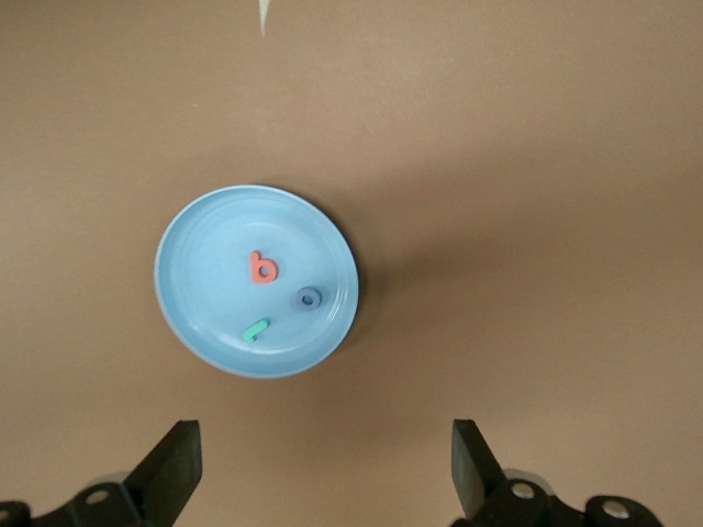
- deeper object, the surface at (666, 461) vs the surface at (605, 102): the surface at (666, 461)
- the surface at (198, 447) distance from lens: 14.7 cm
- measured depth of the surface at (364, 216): 41.1 cm
